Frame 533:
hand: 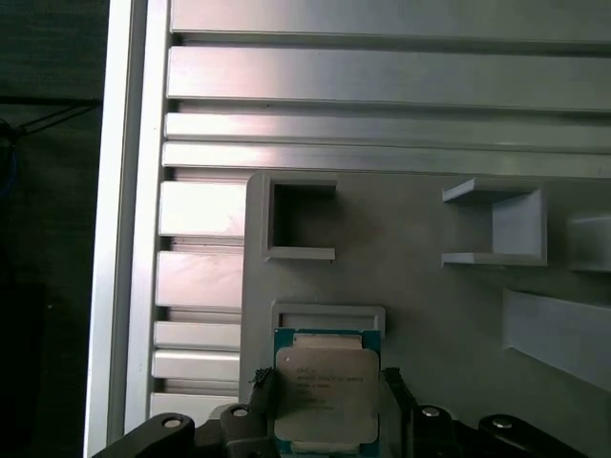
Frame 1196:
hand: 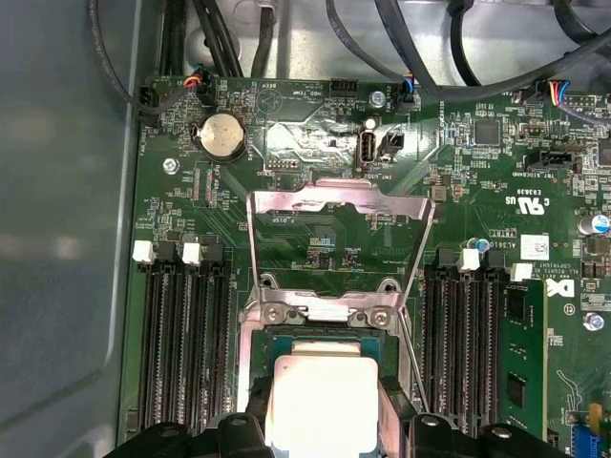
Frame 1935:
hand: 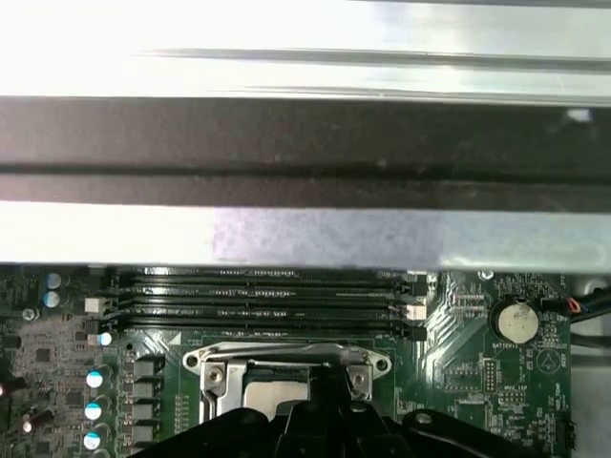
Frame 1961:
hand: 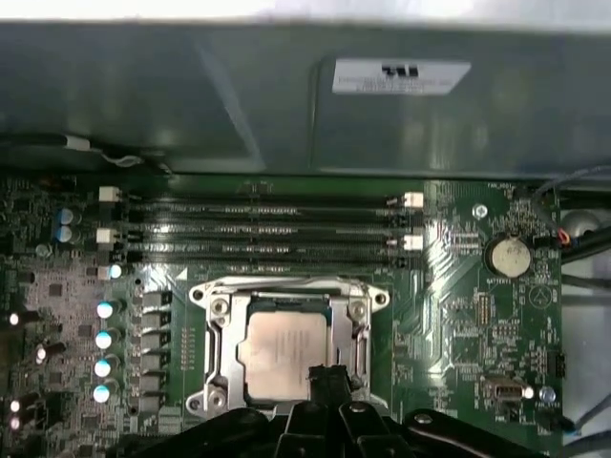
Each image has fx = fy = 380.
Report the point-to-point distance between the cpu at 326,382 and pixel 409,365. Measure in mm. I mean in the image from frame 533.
68
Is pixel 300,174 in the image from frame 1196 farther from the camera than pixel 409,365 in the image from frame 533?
Nope
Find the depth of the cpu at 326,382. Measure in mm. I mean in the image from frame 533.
153
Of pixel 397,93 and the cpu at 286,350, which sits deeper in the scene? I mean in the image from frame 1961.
cpu at 286,350
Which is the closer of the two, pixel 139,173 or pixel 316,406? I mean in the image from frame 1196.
pixel 316,406
